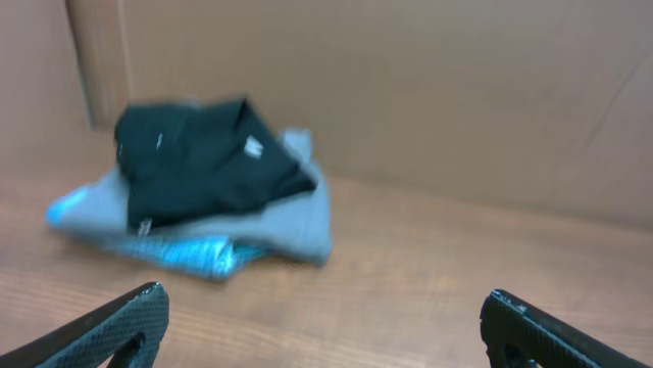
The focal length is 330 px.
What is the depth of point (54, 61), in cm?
57.5
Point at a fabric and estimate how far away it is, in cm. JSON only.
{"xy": [287, 230], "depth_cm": 36.4}
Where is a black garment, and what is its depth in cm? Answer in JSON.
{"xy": [207, 165], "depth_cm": 36.5}
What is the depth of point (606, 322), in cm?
37.5
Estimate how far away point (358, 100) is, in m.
0.557
